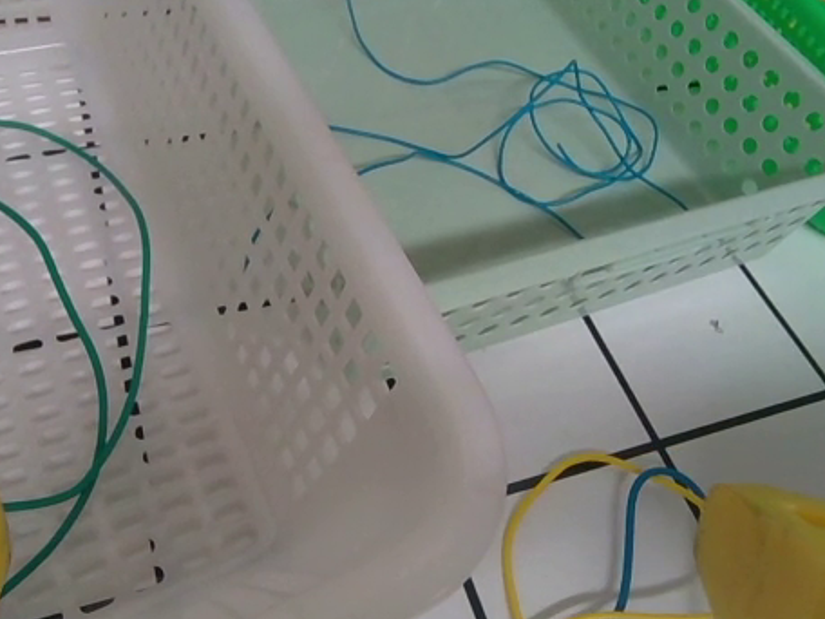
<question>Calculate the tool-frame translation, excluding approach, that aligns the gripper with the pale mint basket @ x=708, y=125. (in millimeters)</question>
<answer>It's 190 millimeters right and 33 millimeters down.</answer>
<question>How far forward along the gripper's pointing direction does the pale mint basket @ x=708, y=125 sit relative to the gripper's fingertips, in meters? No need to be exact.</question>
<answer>Approximately 0.30 meters.</answer>
